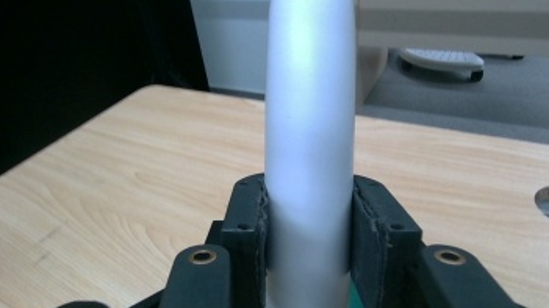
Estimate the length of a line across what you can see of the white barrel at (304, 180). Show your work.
Actual size ≈ 2.3 cm
Endpoints: (267, 180), (353, 182)
Apparent size = √((353 - 267)² + (182 - 180)²) = 86 px
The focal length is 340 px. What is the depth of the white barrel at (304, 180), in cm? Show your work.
Depth = focal length · actual size / apparent size = 340 · 2.3 / 86 = 9.1 cm
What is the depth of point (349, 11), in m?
0.087
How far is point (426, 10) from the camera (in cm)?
116.7
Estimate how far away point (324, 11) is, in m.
0.083
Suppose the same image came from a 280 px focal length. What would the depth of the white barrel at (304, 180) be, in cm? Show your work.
Depth = focal length · actual size / apparent size = 280 · 2.3 / 86 = 7.5 cm
